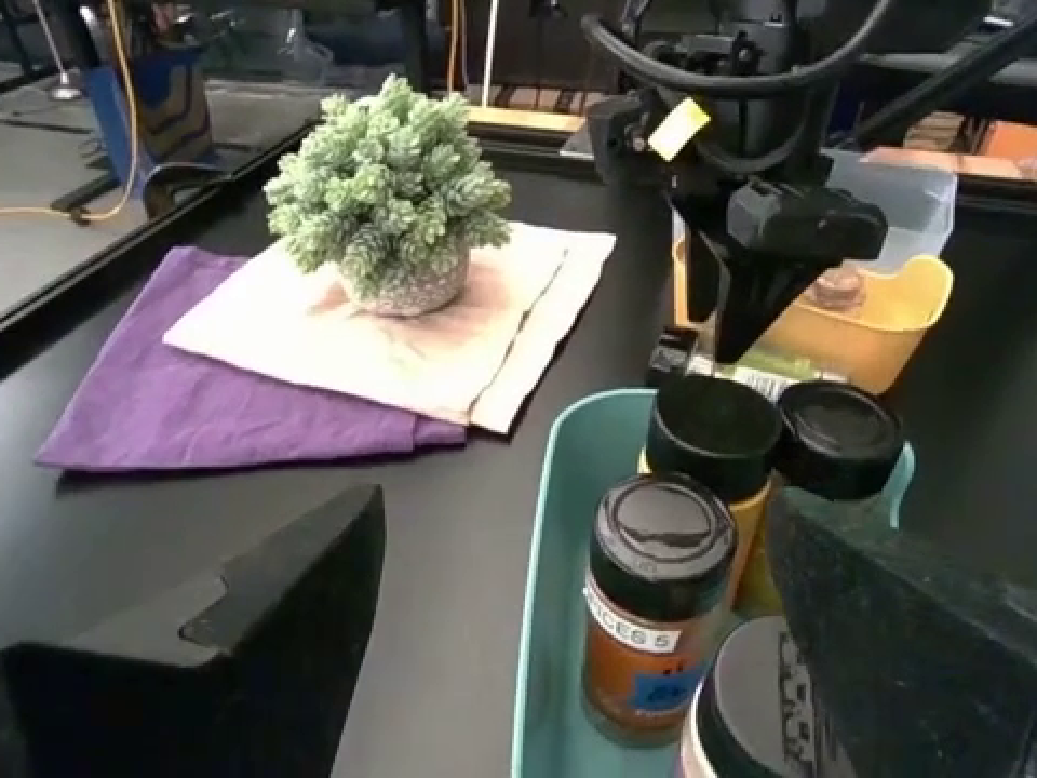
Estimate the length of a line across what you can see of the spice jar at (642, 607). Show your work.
Actual span ~ 4.0 cm
Endpoints: (586, 597), (714, 621)
Apparent span = sqrt((714 - 586)**2 + (621 - 597)**2) = 130 px
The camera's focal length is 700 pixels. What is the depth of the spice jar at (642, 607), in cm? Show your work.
Distance = focal length * actual span / apparent span = 700 * 4.0 / 130 = 21.5 cm
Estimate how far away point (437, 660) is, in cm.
30.0
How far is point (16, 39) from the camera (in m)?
3.828
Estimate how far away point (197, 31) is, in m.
2.923
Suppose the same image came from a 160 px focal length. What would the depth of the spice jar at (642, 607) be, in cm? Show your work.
Distance = focal length * actual span / apparent span = 160 * 4.0 / 130 = 4.9 cm
